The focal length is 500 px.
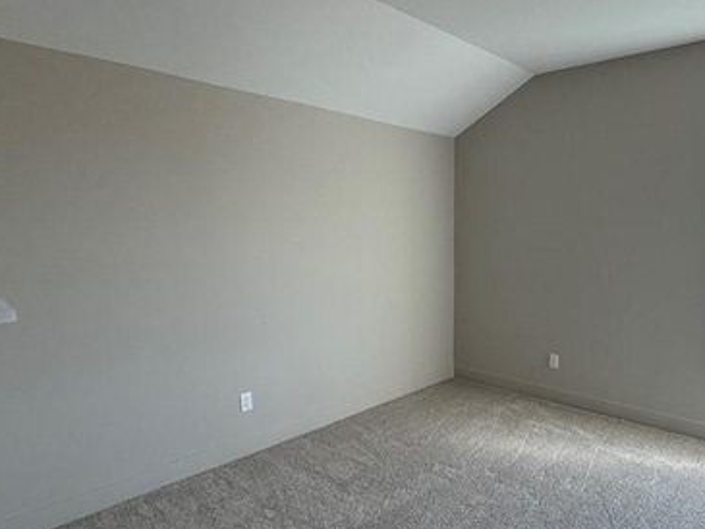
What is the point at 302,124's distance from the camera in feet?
11.4

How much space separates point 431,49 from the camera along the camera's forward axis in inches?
128

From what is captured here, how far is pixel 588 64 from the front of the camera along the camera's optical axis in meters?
3.41

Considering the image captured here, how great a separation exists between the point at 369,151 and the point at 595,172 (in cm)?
167

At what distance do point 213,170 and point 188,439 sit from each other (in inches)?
61.2

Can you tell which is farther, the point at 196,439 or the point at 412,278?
the point at 412,278

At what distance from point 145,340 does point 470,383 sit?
267 centimetres

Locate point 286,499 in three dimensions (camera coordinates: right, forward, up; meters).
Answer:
(-0.32, 2.74, -1.26)

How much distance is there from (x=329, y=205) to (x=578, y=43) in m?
1.96

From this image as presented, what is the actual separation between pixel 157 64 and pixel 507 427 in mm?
3034

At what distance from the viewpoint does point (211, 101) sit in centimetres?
311

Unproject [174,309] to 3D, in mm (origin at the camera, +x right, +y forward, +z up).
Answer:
(-935, 3052, -266)

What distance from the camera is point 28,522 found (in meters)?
2.63

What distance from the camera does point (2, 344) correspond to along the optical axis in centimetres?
257

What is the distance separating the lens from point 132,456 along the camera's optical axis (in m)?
2.93

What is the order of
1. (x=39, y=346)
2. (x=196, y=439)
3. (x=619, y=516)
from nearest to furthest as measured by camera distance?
(x=619, y=516)
(x=39, y=346)
(x=196, y=439)

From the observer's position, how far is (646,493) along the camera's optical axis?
2393mm

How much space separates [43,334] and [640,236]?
346 centimetres

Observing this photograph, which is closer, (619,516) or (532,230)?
(619,516)

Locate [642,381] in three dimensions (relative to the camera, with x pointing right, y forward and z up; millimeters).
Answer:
(2075, 3205, -835)

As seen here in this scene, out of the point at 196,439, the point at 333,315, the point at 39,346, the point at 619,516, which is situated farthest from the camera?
the point at 333,315

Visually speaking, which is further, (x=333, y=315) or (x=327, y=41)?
(x=333, y=315)

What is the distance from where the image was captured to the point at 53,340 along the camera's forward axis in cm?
269
